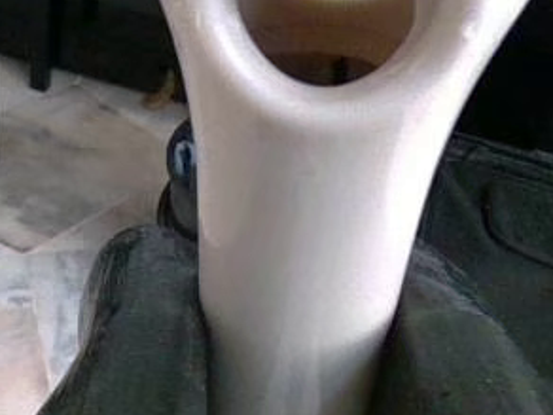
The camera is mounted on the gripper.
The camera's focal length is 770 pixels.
How far does the spot at <262, 226> sit from the spot at <415, 345> in meters? Format: JSON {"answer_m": 0.020}
Distance of the spot at <228, 156> from the lens in meters? Format: JSON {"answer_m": 0.066}
What's the camera depth reading for the spot at <338, 122> in meters? Format: JSON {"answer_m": 0.061}
Which is at a greater distance from the camera, the spot at <50, 103> or the spot at <254, 135>? Format: JSON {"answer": "spot at <50, 103>"}
Which is further off, the spot at <19, 268> or the spot at <262, 226>? Format: JSON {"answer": "spot at <19, 268>"}
Not the pixel distance, the real one: how far is the spot at <254, 135> from the spot at <50, 103> in meters? Format: JSON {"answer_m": 1.414}
What's the spatial distance between the spot at <19, 268> and the spot at <338, 122> in meters? Format: JSON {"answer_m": 1.124}
Give me the depth of the spot at <415, 345>. [meters] Format: JSON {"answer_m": 0.074}
